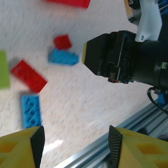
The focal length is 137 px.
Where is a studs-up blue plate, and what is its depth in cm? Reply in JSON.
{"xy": [31, 110], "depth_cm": 24.6}
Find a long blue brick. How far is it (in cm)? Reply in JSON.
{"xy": [63, 57], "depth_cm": 28.9}
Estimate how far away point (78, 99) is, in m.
0.33
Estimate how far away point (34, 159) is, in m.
0.07
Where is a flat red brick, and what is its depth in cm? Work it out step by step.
Pixel: (28, 75)
Endpoints: (16, 65), (42, 88)
Size in the image = √((42 − 16)² + (88 − 65)²) = 35 px
Real size ≈ 6.3 cm
Depth = focal length × real size ÷ size in the image = 137 × 6.3 ÷ 35 = 24.7 cm
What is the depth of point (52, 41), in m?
0.32
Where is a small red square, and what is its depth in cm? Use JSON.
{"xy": [62, 41], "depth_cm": 30.5}
